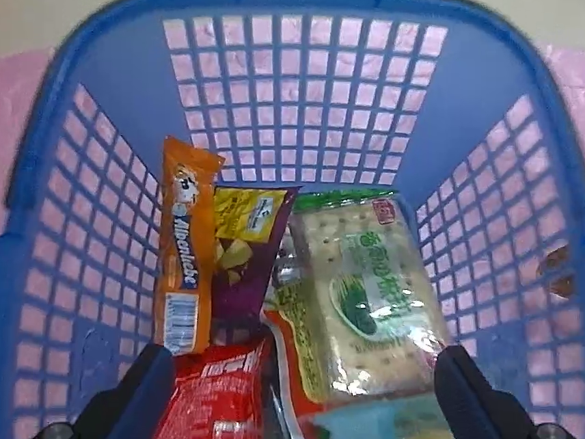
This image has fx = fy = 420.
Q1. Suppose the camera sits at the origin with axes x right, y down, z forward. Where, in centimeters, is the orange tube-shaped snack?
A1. [-5.5, -0.2, 19.6]

